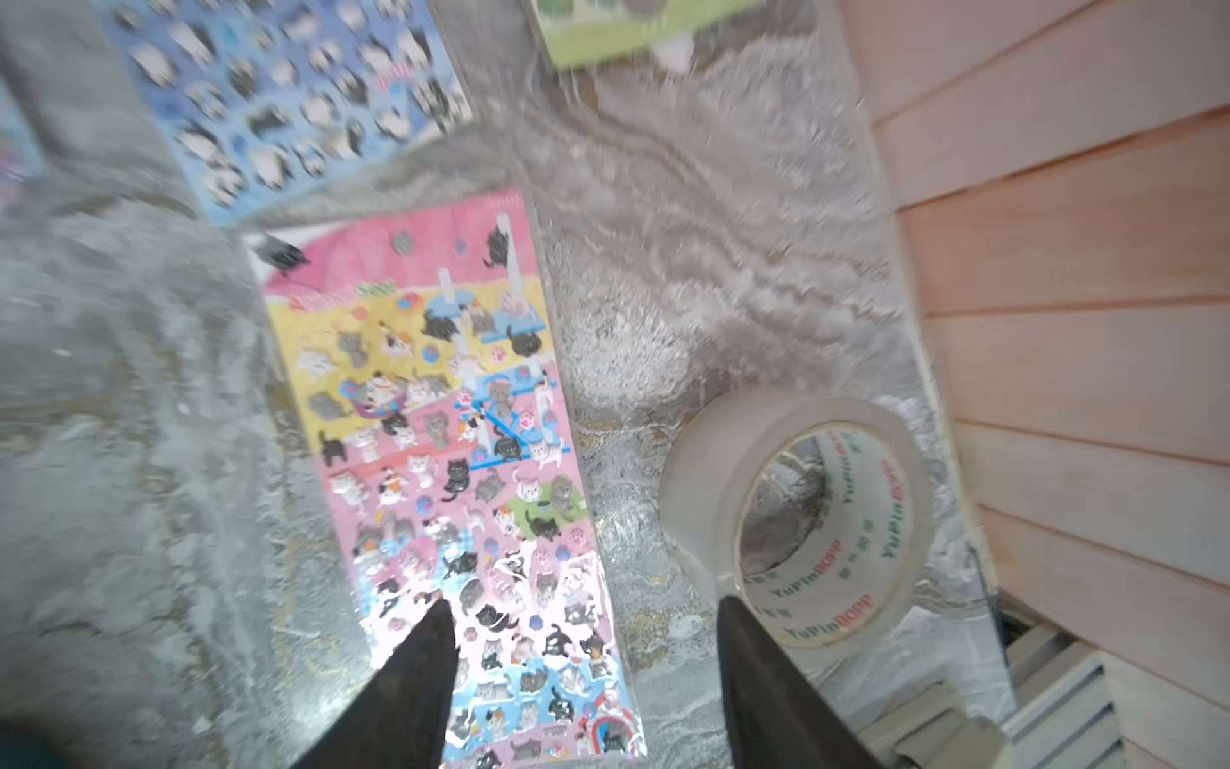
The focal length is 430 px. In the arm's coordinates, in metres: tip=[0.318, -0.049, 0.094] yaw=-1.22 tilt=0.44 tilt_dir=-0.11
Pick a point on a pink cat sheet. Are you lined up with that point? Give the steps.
Pink cat sheet: at (466, 466)
Where the gripper would land: (549, 491)
Offset right in the picture: about -0.033 m
Offset up in the picture: about 0.011 m
Picture right, in the arm's axes = (cos(yaw), sin(yaw)) = (cos(-1.22), sin(-1.22)) = (0.344, -0.939)
Picture up, in the arm's axes = (-sin(yaw), cos(yaw)) = (0.939, 0.344)
Move = offset right * picture right + offset up * picture up = -0.033 * (0.344, -0.939) + 0.011 * (0.939, 0.344) = (-0.001, 0.035) m
Target = tip + move = (0.318, -0.049) + (-0.001, 0.035) = (0.317, -0.014) m
Length of the move = sqrt((-0.001)^2 + 0.035^2) = 0.035 m
Lined up (within 0.02 m)? 0.035 >= 0.02, so no
